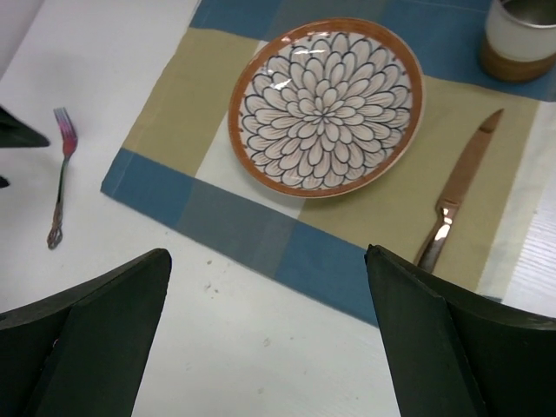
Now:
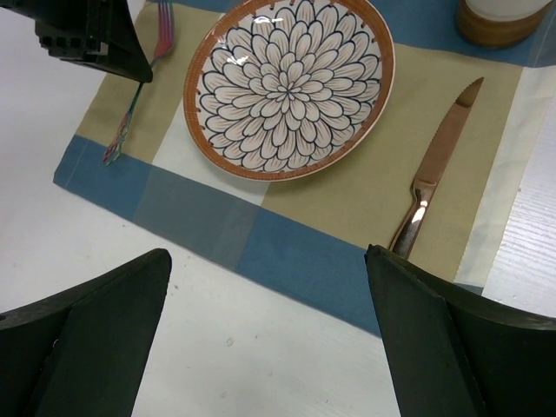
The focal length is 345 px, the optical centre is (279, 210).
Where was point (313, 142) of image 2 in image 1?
[346, 163]
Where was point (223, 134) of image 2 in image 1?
[263, 152]
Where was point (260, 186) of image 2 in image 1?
[297, 201]
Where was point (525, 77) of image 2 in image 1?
[541, 110]
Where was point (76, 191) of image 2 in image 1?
[122, 200]
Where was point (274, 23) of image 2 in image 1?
[311, 53]
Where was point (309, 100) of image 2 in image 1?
[343, 124]
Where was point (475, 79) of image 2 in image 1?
[496, 110]
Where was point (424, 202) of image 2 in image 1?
[448, 220]
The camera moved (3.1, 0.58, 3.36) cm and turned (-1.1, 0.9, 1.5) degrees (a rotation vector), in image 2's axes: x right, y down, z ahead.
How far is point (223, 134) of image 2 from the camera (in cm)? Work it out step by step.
In image 1: (263, 152)
Lens distortion: small
With the camera's turn undone = (263, 152) rotated by (1.1, -0.9, -1.5) degrees = (256, 146)
Disparity in x = 256 − 223 = 33 px
Pixels from centre = 256 − 279 = -23 px
Depth = (focal length × move right − pixels from centre × move ahead) / disparity = (345 × 3.1 − (-23) × 3.36) / 33 = (1069.5 − (-77.28)) / 33 = 1146.78 / 33 = 34.8 cm
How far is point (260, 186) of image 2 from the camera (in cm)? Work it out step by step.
In image 1: (297, 201)
Lens distortion: small
With the camera's turn undone = (297, 201) rotated by (1.1, -0.9, -1.5) degrees = (291, 194)
Disparity in x = 291 − 260 = 31 px
Pixels from centre = 291 − 279 = 12 px
Depth = (focal length × move right − pixels from centre × move ahead) / disparity = (345 × 3.1 − 12 × 3.36) / 31 = (1069.5 − 40.32) / 31 = 1029.18 / 31 = 33.2 cm
